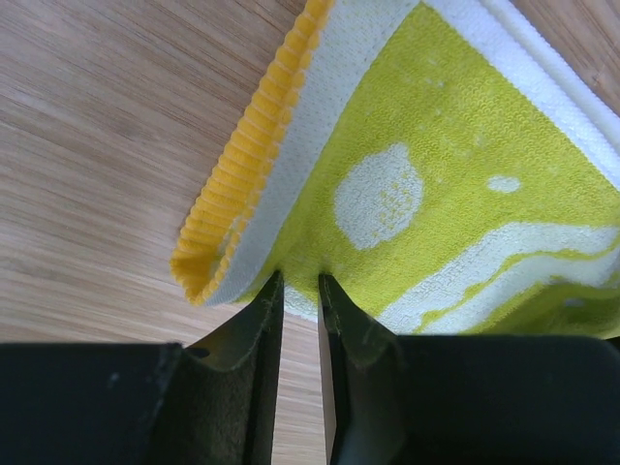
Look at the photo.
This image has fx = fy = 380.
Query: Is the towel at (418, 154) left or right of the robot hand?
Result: Easy: right.
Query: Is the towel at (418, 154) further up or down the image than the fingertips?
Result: In the image, the towel at (418, 154) appears further up.
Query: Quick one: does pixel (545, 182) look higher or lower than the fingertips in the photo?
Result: In the photo, pixel (545, 182) appears higher than the fingertips.
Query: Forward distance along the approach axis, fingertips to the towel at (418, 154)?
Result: The towel at (418, 154) is 10 millimetres ahead.
